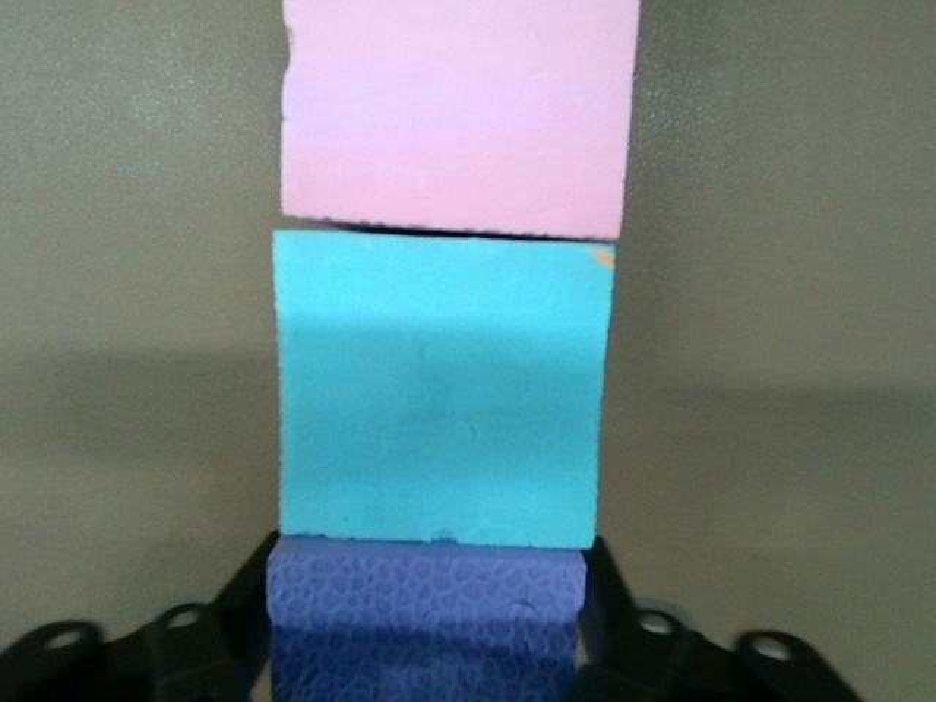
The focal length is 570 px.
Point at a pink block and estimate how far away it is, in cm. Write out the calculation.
Position in the image: (465, 116)
Endpoints: (284, 116), (629, 120)
Apparent size = sqrt((629 - 284)^2 + (120 - 116)^2) = 345 px
True size ≈ 5.8 cm
Distance = focal length * true size / apparent size = 570 * 5.8 / 345 = 9.6 cm
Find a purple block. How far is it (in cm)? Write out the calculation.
Position in the image: (378, 620)
Endpoints: (271, 619), (575, 619)
Apparent size = 575 - 271 = 304 px
True size ≈ 5.8 cm
Distance = focal length * true size / apparent size = 570 * 5.8 / 304 = 10.9 cm
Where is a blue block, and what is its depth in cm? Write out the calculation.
Position in the image: (443, 359)
Endpoints: (281, 382), (599, 396)
Apparent size = sqrt((599 - 281)^2 + (396 - 382)^2) = 318 px
True size ≈ 5.9 cm
Distance = focal length * true size / apparent size = 570 * 5.9 / 318 = 10.6 cm
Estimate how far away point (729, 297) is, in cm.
15.8
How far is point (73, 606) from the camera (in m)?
0.174
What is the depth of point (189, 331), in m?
0.160
